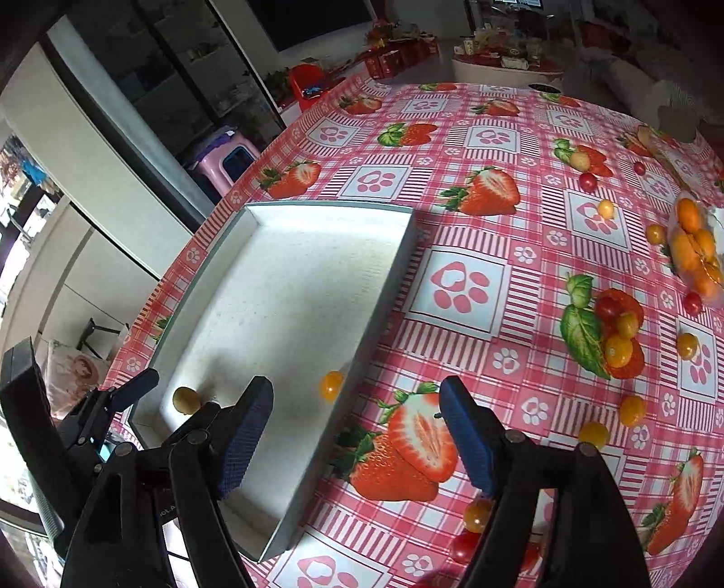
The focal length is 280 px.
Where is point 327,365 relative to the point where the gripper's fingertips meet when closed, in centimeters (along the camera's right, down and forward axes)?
(-2.1, 0.6, 7.6)

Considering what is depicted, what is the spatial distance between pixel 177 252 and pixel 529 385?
4.563ft

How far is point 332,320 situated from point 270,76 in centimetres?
220.6

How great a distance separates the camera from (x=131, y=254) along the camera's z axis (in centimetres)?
93.7

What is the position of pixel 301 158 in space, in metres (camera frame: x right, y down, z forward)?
(-0.080, -0.227, 0.371)

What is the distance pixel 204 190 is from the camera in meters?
1.15

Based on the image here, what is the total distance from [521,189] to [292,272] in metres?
0.25

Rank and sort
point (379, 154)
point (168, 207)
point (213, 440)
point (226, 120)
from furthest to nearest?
point (226, 120) > point (168, 207) > point (379, 154) > point (213, 440)

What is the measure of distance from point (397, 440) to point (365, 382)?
1.87 inches

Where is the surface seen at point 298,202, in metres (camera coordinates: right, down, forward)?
(-0.057, -0.109, 0.267)

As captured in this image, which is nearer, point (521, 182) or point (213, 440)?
point (213, 440)

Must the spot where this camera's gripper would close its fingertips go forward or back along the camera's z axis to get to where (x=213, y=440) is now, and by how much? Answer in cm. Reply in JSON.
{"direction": "back", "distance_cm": 5.8}

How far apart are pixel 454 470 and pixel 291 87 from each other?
2.34 metres

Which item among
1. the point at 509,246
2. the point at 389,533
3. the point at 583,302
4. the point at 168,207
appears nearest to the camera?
the point at 389,533

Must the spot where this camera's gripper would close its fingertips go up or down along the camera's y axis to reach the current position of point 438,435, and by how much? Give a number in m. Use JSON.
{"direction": "down", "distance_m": 0.044}

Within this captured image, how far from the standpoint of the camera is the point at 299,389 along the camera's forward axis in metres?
0.20

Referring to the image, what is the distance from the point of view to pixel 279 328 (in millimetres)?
236

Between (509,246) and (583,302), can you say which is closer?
(583,302)

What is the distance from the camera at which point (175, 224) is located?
41.14 inches

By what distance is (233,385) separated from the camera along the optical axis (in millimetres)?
222

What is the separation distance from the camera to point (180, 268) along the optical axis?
27.9 cm

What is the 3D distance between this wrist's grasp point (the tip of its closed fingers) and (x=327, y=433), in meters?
0.05

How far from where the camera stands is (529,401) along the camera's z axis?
0.15 metres

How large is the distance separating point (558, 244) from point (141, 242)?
1379mm

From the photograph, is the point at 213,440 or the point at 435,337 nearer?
the point at 213,440

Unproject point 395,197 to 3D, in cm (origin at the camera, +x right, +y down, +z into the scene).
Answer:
(4.4, -11.8, 27.8)

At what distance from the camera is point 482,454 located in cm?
6.9
